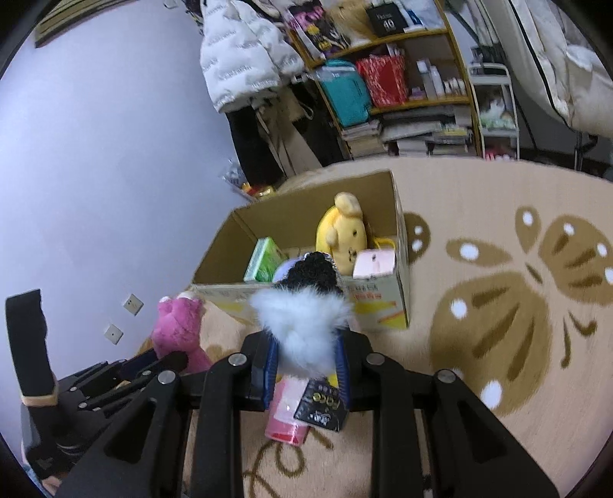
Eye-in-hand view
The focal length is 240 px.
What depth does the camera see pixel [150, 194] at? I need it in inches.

38.5in

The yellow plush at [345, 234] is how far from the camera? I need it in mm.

258mm

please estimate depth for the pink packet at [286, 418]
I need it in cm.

19.9cm

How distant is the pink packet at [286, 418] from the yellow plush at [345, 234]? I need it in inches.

8.2in

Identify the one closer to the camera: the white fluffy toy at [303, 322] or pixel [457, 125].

The white fluffy toy at [303, 322]

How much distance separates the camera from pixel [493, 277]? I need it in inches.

8.4in

